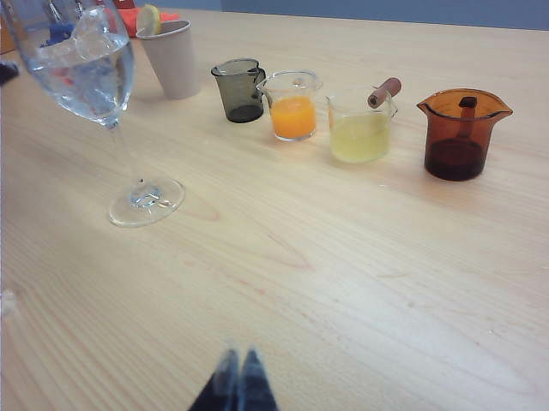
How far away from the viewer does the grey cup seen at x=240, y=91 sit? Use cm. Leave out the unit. 46.3
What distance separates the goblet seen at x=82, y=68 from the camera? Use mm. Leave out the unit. 276
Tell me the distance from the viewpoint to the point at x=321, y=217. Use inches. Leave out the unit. 13.0
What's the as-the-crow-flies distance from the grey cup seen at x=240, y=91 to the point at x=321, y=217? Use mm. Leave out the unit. 213
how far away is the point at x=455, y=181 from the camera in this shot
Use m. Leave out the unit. 0.340
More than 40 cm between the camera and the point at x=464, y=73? yes
